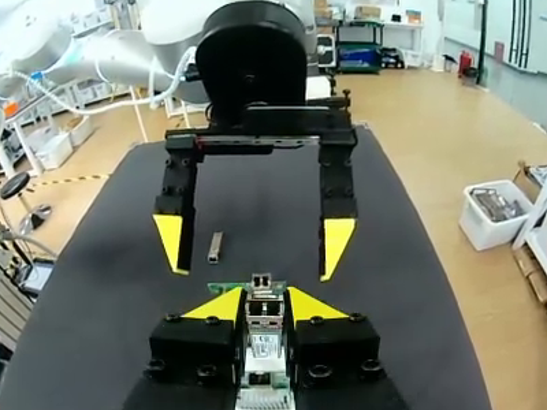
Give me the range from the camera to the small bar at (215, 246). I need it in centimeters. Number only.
45.0

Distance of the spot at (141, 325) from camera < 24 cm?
No

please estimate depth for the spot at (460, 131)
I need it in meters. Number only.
2.097

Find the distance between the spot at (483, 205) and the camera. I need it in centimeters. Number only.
118.5

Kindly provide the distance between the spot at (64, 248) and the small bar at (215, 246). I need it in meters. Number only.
0.345

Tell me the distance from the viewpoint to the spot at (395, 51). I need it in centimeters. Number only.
349.5

